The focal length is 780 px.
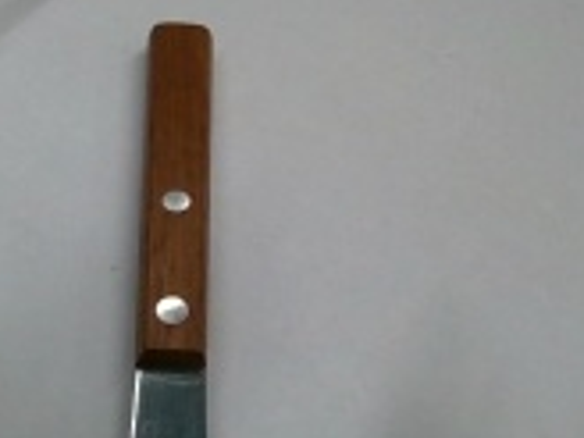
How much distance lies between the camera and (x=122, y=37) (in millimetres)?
207

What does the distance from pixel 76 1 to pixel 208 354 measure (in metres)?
0.119

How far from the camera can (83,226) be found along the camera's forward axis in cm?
16.4

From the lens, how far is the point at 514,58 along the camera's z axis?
0.739 ft

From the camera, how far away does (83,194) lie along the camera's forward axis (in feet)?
0.558

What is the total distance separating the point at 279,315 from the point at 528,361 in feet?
0.164

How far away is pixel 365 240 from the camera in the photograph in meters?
0.174

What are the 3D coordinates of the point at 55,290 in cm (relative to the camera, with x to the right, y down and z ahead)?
(-4.8, 1.4, 15.2)

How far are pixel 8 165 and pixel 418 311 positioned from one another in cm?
9.6

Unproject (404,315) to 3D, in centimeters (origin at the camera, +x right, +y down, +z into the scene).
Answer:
(2.2, 2.0, 16.2)

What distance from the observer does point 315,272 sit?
0.545ft

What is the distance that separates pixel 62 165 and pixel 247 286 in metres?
0.053

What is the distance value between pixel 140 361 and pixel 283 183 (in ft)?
0.197

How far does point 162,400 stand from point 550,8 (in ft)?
0.569

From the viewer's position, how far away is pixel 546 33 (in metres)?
0.235

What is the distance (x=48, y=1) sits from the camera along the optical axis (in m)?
0.213

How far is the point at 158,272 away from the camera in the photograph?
5.83 inches

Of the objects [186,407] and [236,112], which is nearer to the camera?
[186,407]

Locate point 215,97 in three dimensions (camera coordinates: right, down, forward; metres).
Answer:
(-0.020, -0.031, 0.197)

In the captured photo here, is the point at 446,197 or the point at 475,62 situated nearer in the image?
the point at 446,197

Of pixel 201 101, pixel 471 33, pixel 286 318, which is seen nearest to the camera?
pixel 286 318

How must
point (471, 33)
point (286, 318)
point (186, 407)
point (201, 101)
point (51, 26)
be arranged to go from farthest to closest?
point (471, 33) > point (51, 26) > point (201, 101) > point (286, 318) > point (186, 407)

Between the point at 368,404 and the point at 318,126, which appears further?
the point at 318,126
